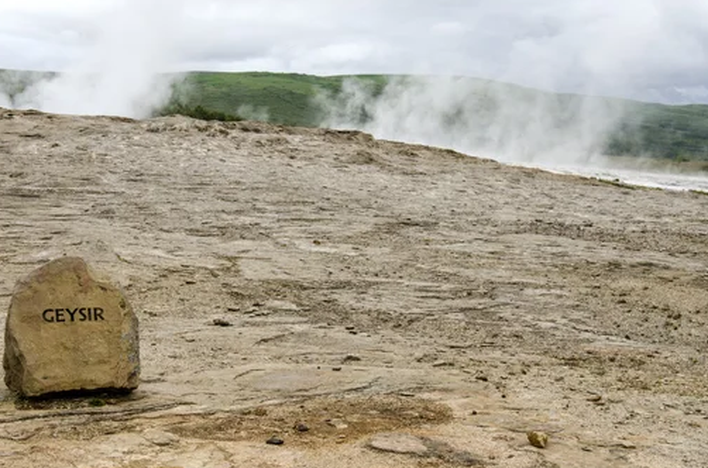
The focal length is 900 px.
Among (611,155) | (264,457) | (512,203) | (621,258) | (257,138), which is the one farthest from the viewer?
(611,155)

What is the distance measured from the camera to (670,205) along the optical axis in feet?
71.0

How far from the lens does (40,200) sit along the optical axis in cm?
1643

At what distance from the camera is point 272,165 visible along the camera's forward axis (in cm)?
2130

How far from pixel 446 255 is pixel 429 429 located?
7889 millimetres

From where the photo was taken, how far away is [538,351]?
373 inches

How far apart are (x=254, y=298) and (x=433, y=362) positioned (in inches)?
138

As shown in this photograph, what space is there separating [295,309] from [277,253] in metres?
3.05

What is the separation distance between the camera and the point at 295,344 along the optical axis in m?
9.34

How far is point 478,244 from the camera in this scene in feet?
50.2

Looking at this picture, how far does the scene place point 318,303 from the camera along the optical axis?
1136cm

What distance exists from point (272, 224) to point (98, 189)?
4047 mm

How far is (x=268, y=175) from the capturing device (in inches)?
797

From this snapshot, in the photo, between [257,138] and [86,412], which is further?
[257,138]

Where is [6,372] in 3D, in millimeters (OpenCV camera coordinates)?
(-2708, 1082, 7012)

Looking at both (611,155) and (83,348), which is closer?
(83,348)

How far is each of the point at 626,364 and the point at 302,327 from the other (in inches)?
136

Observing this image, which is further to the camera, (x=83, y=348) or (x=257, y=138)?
(x=257, y=138)

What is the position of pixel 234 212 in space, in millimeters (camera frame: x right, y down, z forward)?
(-2219, -407, 16785)

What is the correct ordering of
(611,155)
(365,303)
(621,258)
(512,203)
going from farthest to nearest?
(611,155)
(512,203)
(621,258)
(365,303)

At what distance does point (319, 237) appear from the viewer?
1526cm

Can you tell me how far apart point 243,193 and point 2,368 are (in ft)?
35.1

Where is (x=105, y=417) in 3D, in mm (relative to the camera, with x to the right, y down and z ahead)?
(-1835, 1356, 6655)
